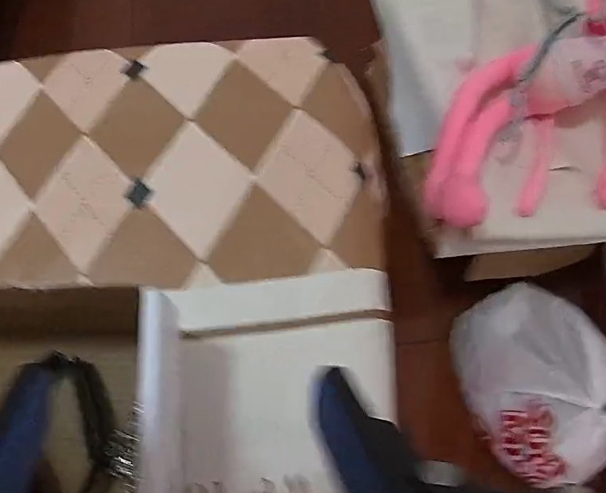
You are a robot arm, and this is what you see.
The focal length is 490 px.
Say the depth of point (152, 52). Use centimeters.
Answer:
I'd say 28 cm.
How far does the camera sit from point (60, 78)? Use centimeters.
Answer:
That's 27 cm.
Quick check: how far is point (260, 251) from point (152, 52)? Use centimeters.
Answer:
approx 14 cm
